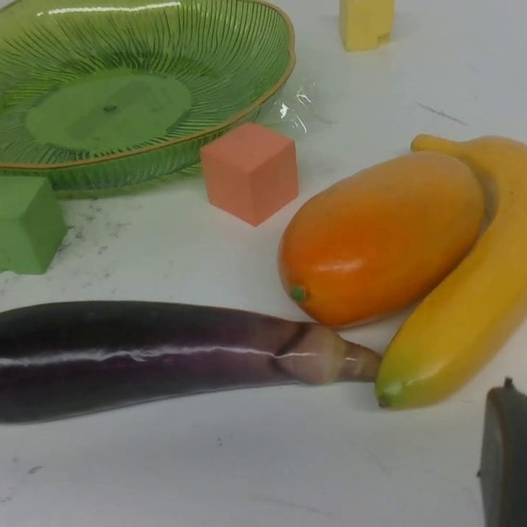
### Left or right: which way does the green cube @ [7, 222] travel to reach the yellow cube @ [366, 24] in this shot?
right

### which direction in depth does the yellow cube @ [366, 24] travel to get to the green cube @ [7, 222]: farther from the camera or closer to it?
closer

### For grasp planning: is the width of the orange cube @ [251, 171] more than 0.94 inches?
Yep

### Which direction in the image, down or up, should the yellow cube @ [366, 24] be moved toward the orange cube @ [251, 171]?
down

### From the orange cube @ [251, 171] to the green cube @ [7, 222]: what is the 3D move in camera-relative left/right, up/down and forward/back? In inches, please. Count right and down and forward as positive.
(-4, 1, -1)

